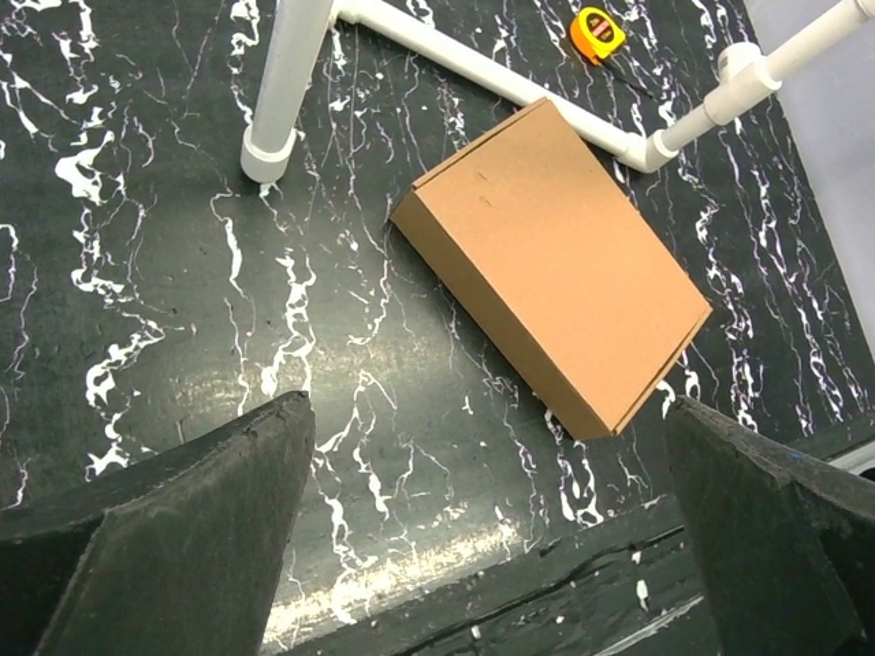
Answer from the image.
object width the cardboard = 10.2in
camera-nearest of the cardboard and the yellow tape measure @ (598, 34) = the cardboard
